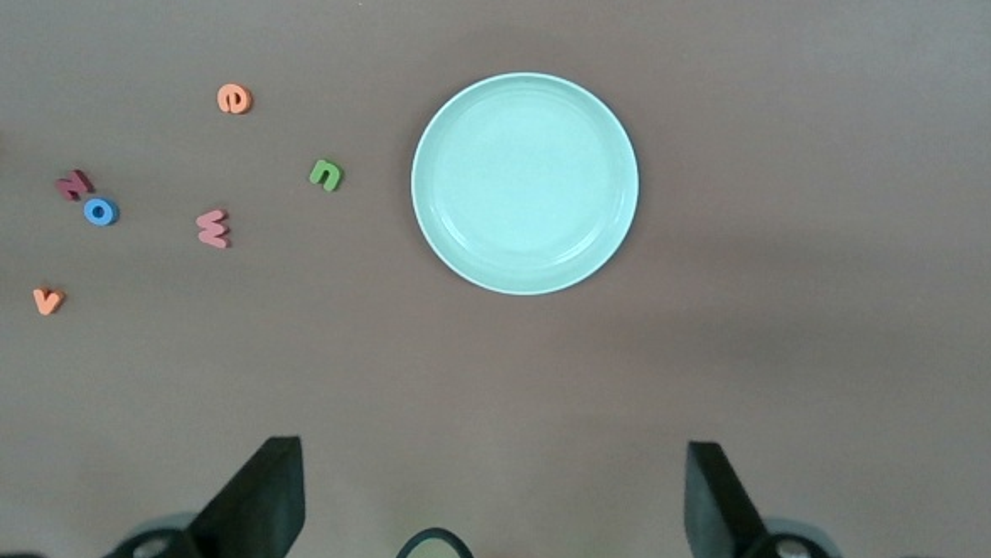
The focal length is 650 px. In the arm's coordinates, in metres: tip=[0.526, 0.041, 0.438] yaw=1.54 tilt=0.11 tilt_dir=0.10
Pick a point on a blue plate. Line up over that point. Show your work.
Blue plate: at (526, 186)
Where the gripper would land: (519, 178)
Error right in the image: about 0.007 m
Error up in the image: about -0.007 m
Image right, in the arm's axes = (cos(yaw), sin(yaw)) = (cos(1.54), sin(1.54)) = (0.031, 1.000)
Image up, in the arm's axes = (-sin(yaw), cos(yaw)) = (-1.000, 0.031)
Move = error right * image right + error up * image up = 0.007 * (0.031, 1.000) + (-0.007) * (-1.000, 0.031) = (0.007, 0.007) m
New position = tip + move = (0.526, 0.041) + (0.007, 0.007) = (0.533, 0.048) m
Distance to move = sqrt(0.007^2 + 0.007^2) = 0.010 m
Lined up before the move (within 0.02 m)? 0.010 < 0.02, so yes
